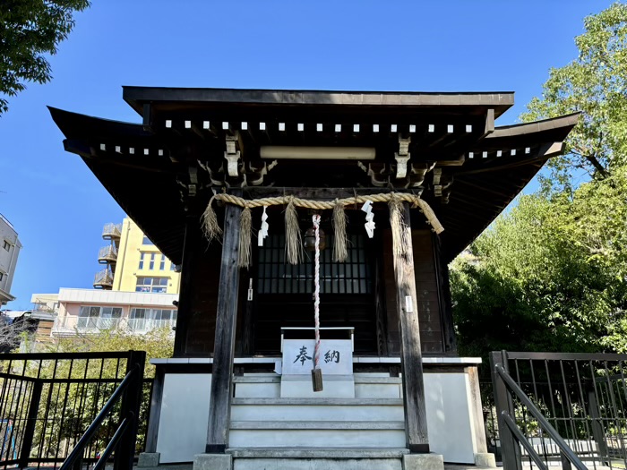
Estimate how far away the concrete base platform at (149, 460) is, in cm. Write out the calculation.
Endpoints: (137, 460), (159, 460)
Physical span ≈ 28.8 cm
Span in the image = 159 − 137 = 22 px
Focal length ≈ 460 px
Distance from the camera = focal length × physical span ÷ span in the image = 460 × 28.8 ÷ 22 = 602.2 cm
